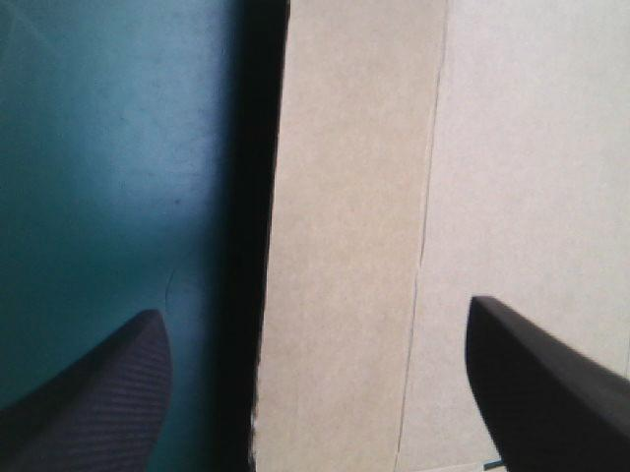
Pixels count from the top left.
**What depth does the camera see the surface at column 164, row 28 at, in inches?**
Approx. 7.1 in.

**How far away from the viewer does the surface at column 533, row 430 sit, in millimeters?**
Approx. 89 mm.

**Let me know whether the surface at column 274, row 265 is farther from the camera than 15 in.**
Nope.

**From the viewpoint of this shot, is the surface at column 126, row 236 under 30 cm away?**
Yep.

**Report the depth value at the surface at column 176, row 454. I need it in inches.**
Approx. 7.7 in.

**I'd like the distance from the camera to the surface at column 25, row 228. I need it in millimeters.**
Approx. 166 mm.

